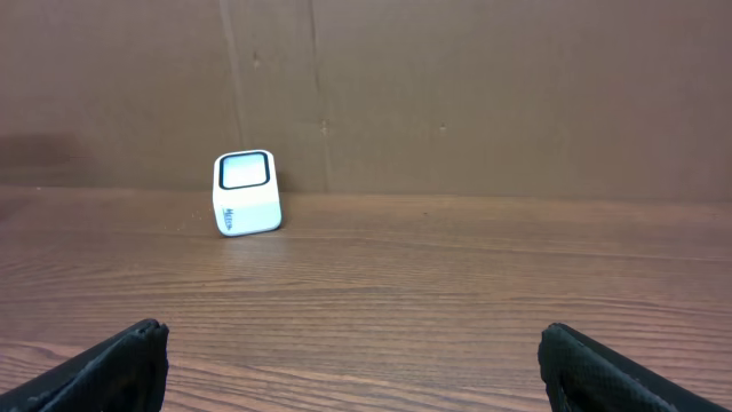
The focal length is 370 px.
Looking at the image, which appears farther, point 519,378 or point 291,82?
point 291,82

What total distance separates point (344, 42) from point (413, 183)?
0.812 ft

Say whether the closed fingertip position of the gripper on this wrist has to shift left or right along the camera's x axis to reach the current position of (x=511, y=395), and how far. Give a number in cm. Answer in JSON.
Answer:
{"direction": "right", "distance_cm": 11.5}

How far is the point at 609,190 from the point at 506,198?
15.6 centimetres

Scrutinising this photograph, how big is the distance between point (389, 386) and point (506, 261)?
224 millimetres

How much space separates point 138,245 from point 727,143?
2.774 ft

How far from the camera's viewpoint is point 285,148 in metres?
0.644

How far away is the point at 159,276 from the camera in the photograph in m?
0.448

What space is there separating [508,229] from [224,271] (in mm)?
379

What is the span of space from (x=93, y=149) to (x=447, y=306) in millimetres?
732

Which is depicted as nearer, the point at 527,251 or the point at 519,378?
the point at 519,378

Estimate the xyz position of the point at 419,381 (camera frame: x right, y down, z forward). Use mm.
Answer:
(45, 143, 298)

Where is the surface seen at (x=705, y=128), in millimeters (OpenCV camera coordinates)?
(484, -107, 520)

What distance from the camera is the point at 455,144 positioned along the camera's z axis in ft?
1.938

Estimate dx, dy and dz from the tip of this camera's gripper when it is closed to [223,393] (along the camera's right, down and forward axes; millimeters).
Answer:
(-112, 117, 201)

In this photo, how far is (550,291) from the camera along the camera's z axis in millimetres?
391

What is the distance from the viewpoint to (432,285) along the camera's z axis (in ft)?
1.339

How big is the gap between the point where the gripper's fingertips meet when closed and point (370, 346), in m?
0.258

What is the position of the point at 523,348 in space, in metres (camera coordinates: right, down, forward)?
(0.141, 0.126, 0.323)

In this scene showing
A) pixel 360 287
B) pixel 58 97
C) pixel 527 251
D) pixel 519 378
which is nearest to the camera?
pixel 519 378

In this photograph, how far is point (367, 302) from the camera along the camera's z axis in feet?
1.277

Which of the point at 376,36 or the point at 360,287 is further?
the point at 376,36

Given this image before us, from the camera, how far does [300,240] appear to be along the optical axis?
1.675 ft

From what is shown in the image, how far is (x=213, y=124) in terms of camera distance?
649 mm

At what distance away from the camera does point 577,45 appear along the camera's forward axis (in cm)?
50.6

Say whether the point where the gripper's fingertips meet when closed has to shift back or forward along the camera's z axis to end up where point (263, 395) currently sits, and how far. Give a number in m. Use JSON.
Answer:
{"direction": "forward", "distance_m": 0.198}

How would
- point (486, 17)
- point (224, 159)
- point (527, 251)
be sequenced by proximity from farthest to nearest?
point (224, 159) > point (486, 17) > point (527, 251)
